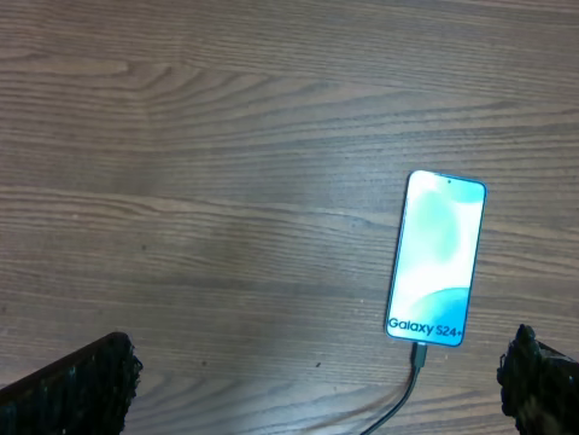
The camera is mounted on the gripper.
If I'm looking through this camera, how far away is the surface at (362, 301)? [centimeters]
36.5 cm.
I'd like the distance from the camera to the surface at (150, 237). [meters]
0.371 m.
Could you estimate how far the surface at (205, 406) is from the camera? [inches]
14.4 in.
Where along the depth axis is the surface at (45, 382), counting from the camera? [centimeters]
7.3 cm.
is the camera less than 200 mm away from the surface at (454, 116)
Nope.
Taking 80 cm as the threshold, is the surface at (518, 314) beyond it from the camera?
Nope.
